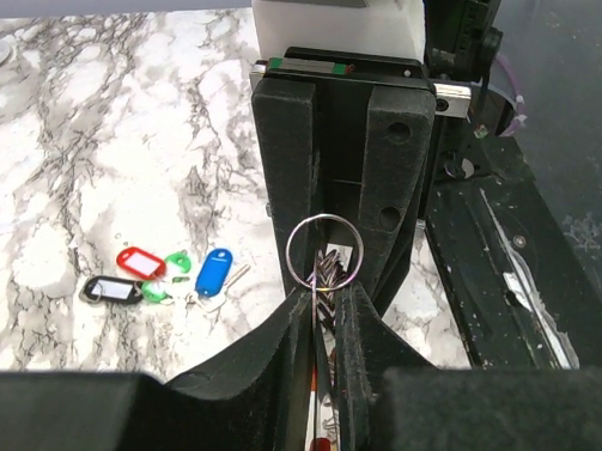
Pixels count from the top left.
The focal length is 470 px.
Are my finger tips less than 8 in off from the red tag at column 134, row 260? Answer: No
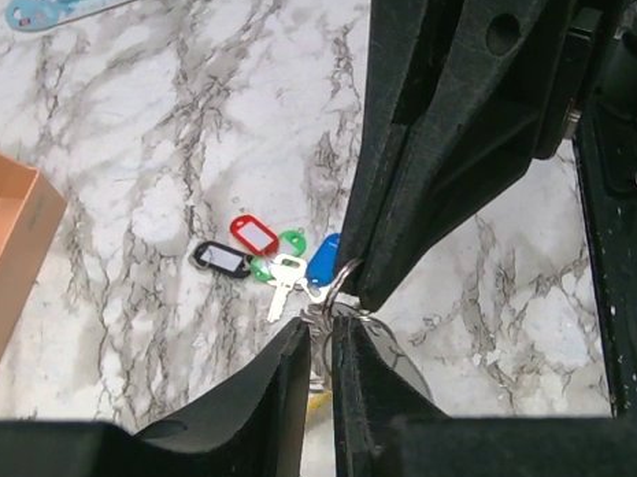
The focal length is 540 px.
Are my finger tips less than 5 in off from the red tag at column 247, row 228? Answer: No
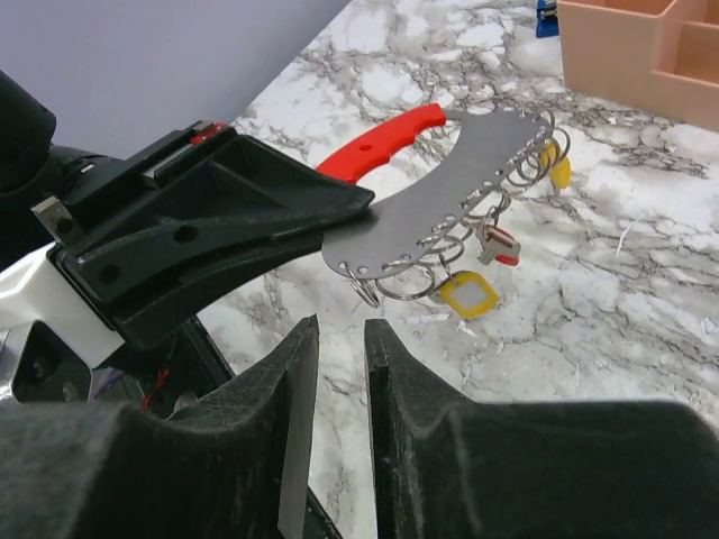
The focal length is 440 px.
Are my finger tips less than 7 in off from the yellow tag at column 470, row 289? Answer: Yes
